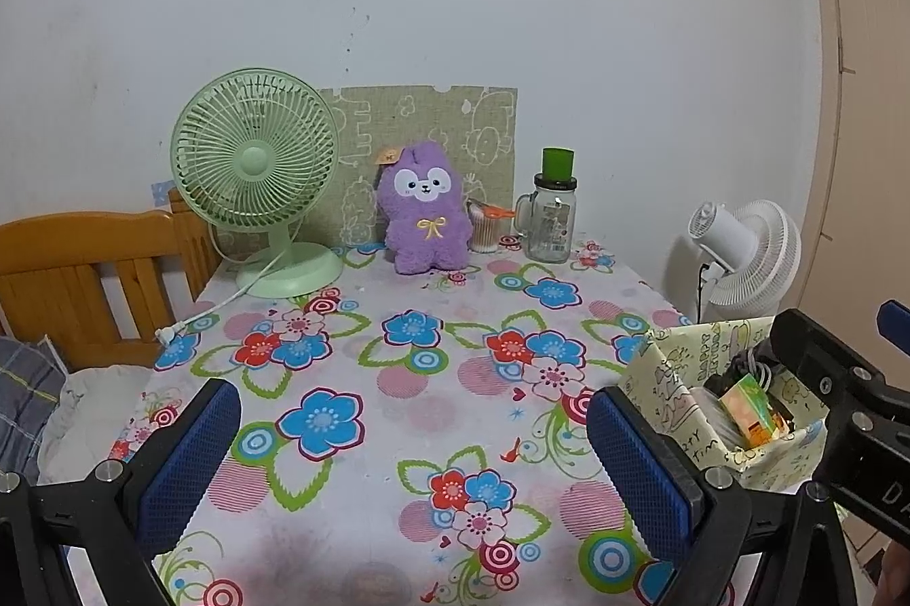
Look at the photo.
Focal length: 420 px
### Imagine a barrier running down the right edge of the frame. Which would be nearer to it sideways, the purple plush toy or the green desk fan?
the purple plush toy

### Which sideways nudge to the purple plush toy is the risky one with the green desk fan nearby, right or left from the camera's view?
left

